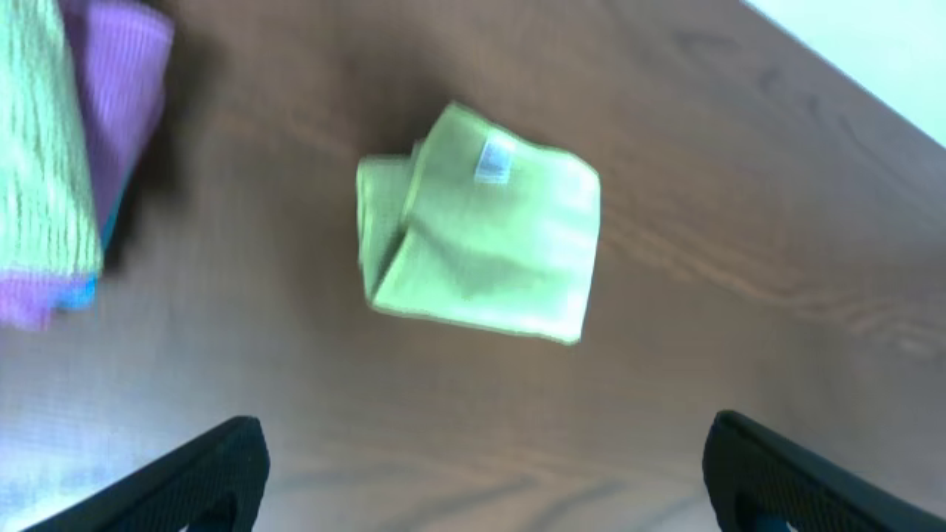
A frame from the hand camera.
Is there more horizontal room between the pink-purple cloth at pixel (120,34) and the left edge of the photo than between it and the right edge?
Answer: no
To group a napkin with the pink-purple cloth at pixel (120,34), which side of the photo, left or right, should it be placed on?
Answer: left
